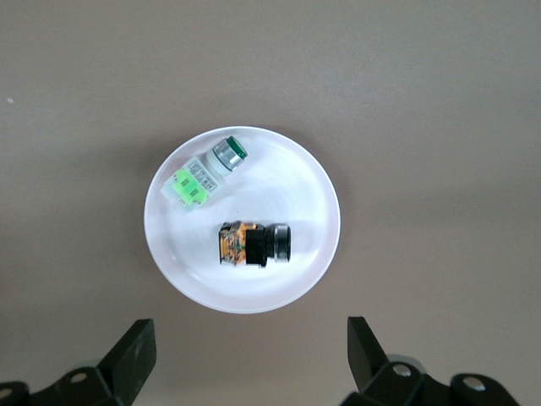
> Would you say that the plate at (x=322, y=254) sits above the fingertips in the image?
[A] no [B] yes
[B]
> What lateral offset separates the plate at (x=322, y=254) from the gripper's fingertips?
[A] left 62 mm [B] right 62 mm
[B]
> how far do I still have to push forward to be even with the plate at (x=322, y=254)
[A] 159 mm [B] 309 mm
[A]
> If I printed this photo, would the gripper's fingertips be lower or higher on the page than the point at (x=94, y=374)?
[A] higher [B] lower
[A]
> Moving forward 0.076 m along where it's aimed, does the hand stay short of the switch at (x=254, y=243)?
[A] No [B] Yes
[B]
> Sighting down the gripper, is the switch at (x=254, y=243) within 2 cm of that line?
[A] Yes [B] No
[A]
